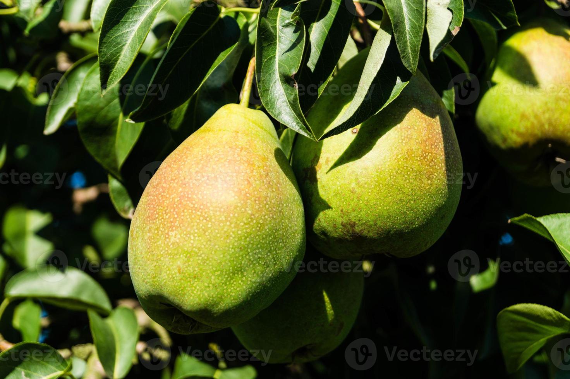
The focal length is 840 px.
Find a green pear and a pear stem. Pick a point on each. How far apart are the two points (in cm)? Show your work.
Green pear: pixel (217, 227), depth ≈ 31.2 cm
Pear stem: pixel (248, 83), depth ≈ 36.9 cm
Gap in the image plane ≈ 6.2 cm
Depth gap = 36.9 - 31.2 = 5.7 cm
Straight-line distance = √(gap in the image plane² + depth gap²) = √(6.2² + 5.7²) = 8.4 cm
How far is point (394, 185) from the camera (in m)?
0.332
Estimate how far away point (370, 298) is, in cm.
49.4
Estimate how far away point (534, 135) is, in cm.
39.5
